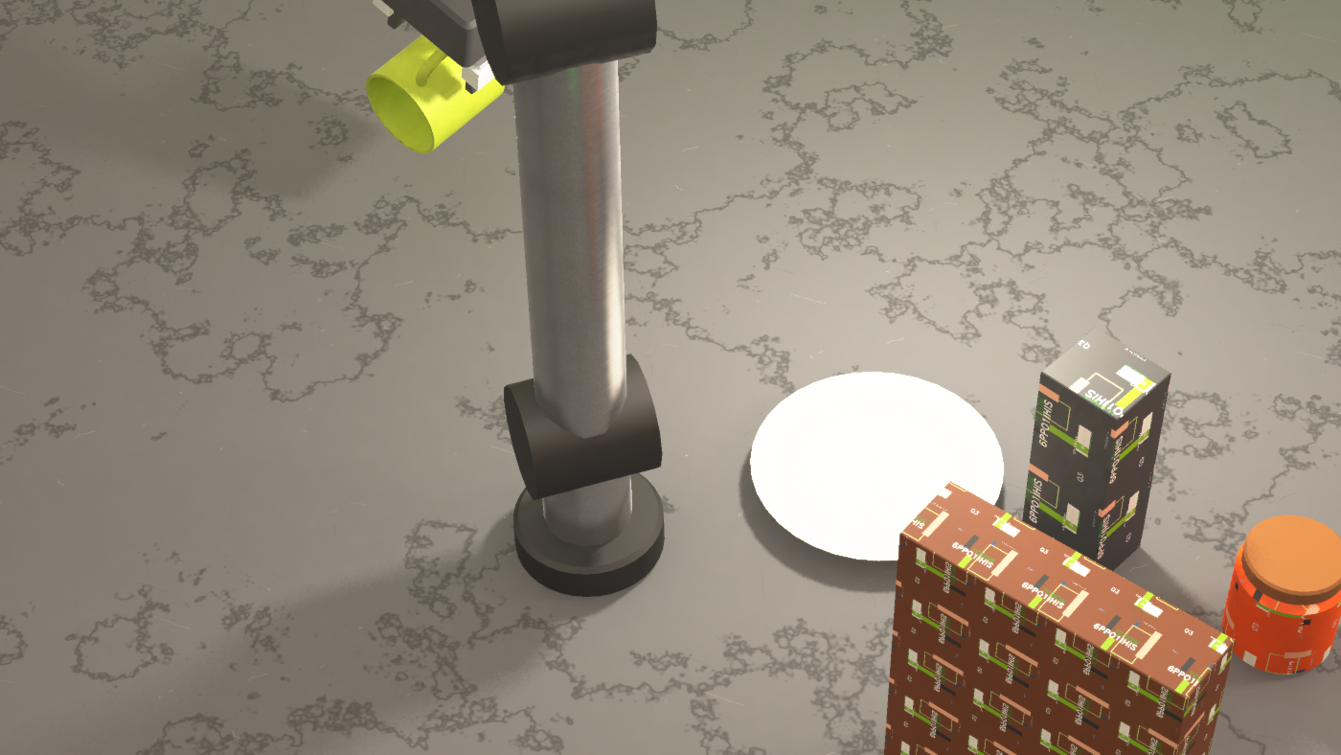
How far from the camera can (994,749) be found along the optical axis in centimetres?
165.3

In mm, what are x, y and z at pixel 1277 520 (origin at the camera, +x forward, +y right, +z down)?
(1805, 441, 104)

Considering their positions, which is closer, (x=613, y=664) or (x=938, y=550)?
(x=938, y=550)

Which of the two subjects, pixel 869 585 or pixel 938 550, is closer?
pixel 938 550

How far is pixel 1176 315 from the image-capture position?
6.848ft

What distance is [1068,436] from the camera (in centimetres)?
179.7

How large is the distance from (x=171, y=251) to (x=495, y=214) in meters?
0.284

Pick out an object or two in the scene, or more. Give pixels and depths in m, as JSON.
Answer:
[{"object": "plate", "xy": [869, 459], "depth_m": 1.978}, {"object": "mug", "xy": [424, 96], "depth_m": 2.069}]

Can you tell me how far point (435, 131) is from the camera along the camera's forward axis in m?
2.081

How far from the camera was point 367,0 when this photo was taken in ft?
7.900

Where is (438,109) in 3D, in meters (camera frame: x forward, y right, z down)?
(2.076, -0.194, -0.224)

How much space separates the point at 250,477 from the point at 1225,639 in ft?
2.709

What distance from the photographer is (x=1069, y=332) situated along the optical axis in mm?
2076

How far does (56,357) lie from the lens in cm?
208.1

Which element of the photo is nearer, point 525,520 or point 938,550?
point 938,550

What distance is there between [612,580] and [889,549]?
213 millimetres

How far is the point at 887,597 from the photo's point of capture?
6.187ft

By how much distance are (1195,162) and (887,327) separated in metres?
0.351
